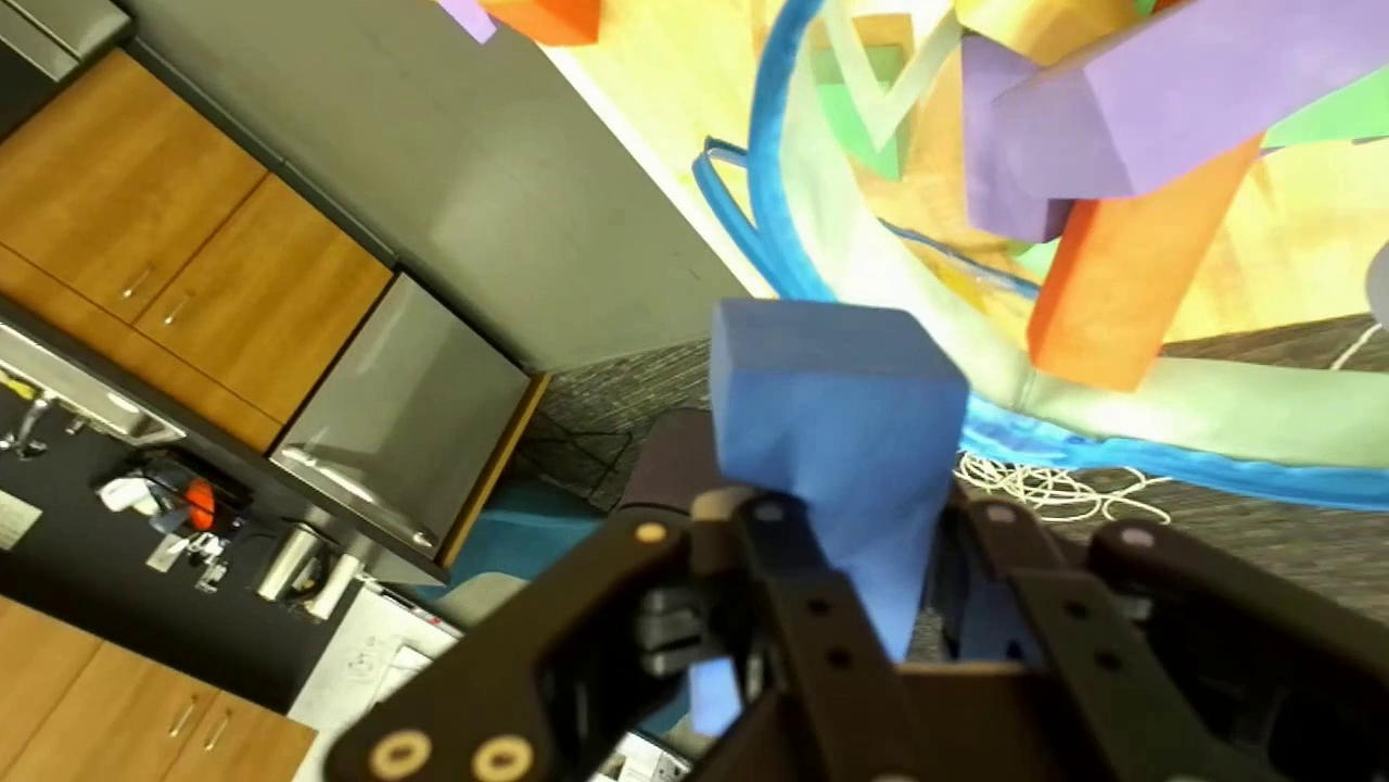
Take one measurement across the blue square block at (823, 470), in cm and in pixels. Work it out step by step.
True span ≈ 4.0 cm
Opposite edges: (716, 450), (946, 494)
Span in the image = √((946 - 716)² + (494 - 450)²) = 234 px
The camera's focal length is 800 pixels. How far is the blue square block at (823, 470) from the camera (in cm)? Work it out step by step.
Distance = focal length × true span / span in the image = 800 × 4.0 / 234 = 13.7 cm
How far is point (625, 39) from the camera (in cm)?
50.6
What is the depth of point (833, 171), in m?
0.26
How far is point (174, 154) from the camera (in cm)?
212.7
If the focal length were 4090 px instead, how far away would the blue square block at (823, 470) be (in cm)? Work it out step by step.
Distance = focal length × true span / span in the image = 4090 × 4.0 / 234 = 69.9 cm
